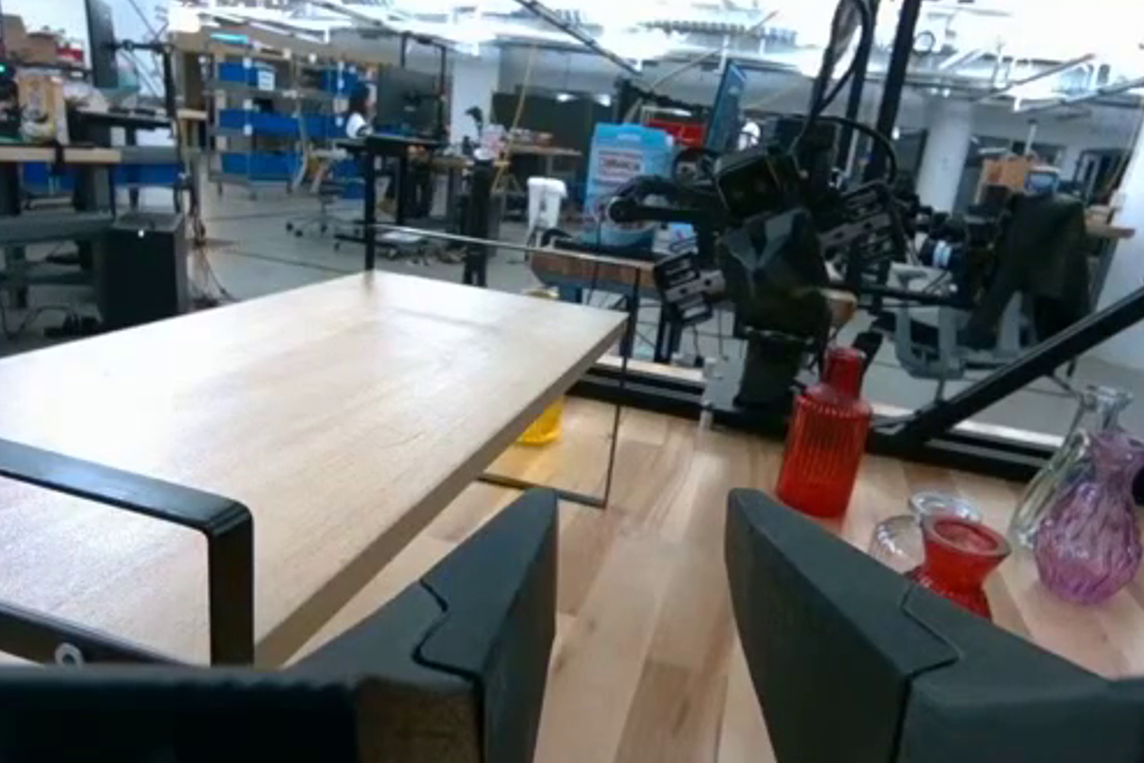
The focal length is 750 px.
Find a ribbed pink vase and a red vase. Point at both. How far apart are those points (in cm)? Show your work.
Ribbed pink vase: pixel (1085, 546), depth ≈ 48.9 cm
Red vase: pixel (835, 412), depth ≈ 56.2 cm
Gap in the image plane ≈ 16.6 cm
Depth gap = 56.2 − 48.9 = 7.3 cm
Straight-line distance = √(gap in the image plane² + depth gap²) = √(16.6² + 7.3²) = 18.1 cm
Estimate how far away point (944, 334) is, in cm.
283.0
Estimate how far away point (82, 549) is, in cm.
17.8
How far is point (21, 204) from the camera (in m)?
2.943
